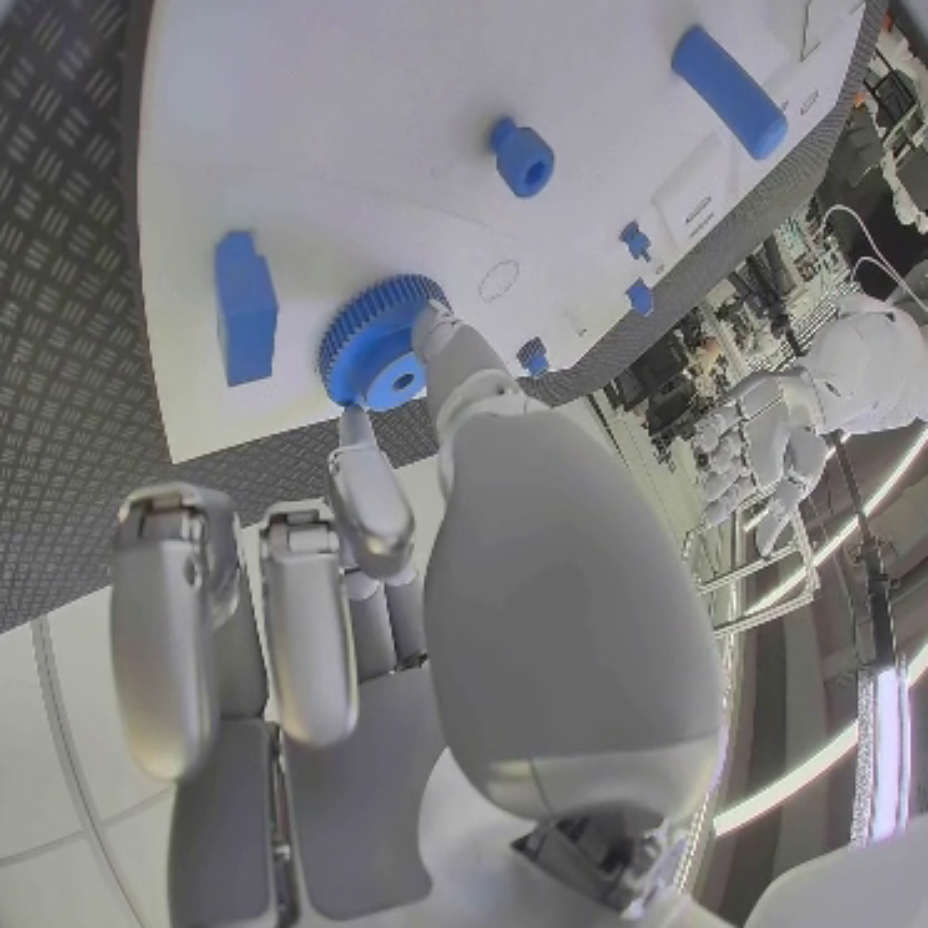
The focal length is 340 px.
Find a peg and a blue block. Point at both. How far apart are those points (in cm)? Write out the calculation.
Peg: pixel (525, 153), depth: about 6.9 cm
Blue block: pixel (245, 305), depth: about 6.5 cm
Difference in the image plane: about 7.3 cm
Depth difference = 6.9 - 6.5 = 0.4 cm
Distance = sqrt(difference in the image plane^2 + depth difference^2) = sqrt(7.3^2 + 0.4^2) = 7.3 cm
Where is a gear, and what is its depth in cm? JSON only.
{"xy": [380, 345], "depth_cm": 12.7}
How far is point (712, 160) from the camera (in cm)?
13.8
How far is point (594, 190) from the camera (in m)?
0.13
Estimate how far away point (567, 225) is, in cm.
14.9
